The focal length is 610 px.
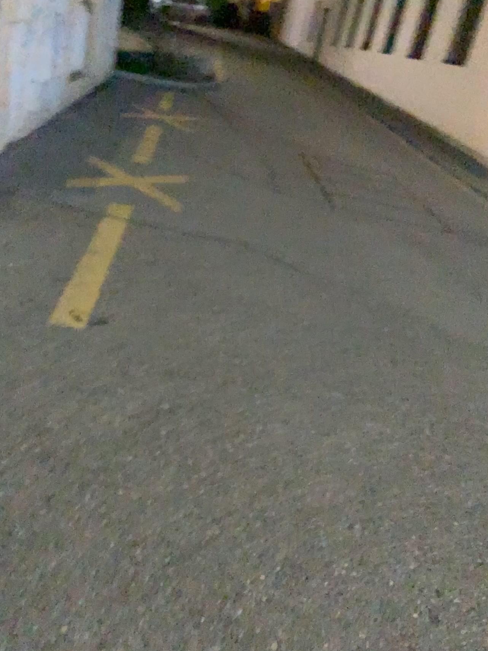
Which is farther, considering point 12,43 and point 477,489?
point 12,43

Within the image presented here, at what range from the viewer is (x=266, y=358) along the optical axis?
9.03 ft

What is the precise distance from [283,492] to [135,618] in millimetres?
672

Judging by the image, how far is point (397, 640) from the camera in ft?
5.27

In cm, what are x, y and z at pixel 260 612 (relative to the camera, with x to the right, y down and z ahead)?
(4, 74, 158)

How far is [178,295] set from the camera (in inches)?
123

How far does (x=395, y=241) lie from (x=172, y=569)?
383cm

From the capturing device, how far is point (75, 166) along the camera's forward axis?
15.2 feet

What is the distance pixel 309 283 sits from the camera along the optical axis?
3703mm

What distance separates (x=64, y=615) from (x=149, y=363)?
117 centimetres

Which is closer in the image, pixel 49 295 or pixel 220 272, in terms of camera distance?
pixel 49 295

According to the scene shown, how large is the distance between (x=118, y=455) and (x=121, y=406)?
0.26 metres

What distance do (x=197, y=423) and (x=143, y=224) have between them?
80.8 inches

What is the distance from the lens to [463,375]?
310 cm

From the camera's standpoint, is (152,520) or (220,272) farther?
(220,272)

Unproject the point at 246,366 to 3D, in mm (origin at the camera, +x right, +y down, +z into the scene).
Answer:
(11, 178, 2643)

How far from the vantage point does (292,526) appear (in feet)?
6.14

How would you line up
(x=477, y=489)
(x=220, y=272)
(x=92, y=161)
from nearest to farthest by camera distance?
(x=477, y=489), (x=220, y=272), (x=92, y=161)

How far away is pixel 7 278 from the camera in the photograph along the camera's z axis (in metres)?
2.83

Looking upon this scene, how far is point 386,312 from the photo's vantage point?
3602 millimetres

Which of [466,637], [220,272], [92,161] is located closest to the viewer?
[466,637]

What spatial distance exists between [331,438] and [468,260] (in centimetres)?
316

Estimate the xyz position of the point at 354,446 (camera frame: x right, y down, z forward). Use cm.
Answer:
(42, 46, 233)
